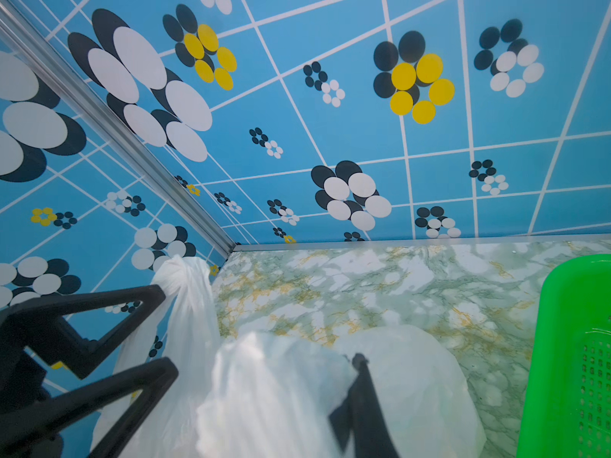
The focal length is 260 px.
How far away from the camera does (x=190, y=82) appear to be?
0.483 metres

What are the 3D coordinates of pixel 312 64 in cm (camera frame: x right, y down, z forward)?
(1.3, -22.4, 36.7)

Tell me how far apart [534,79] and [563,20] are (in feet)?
0.181

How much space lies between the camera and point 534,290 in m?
0.321

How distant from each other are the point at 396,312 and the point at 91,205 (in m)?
0.654

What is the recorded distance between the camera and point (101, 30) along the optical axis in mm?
482

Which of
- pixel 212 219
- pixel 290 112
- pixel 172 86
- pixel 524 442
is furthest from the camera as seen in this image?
pixel 212 219

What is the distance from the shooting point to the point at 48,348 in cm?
21.8

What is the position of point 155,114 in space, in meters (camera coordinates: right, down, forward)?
(-0.299, -0.221, 0.576)

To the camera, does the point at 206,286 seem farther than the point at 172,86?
No

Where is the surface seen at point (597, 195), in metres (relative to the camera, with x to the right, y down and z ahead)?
(0.425, -0.045, 0.305)

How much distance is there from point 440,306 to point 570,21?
0.361 m

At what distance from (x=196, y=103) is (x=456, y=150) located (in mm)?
467

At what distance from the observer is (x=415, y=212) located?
1.538 ft

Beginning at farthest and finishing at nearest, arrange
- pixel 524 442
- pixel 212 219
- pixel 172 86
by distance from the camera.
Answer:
pixel 212 219 > pixel 172 86 > pixel 524 442

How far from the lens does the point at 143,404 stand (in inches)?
6.12

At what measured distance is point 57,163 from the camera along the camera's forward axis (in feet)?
1.909

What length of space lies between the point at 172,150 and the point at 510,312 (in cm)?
72.2

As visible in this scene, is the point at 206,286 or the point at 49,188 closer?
the point at 206,286

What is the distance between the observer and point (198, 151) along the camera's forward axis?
1.993 feet

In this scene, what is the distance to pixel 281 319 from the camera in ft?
1.736

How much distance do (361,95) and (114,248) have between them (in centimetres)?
61.6

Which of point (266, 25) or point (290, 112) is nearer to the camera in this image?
point (266, 25)
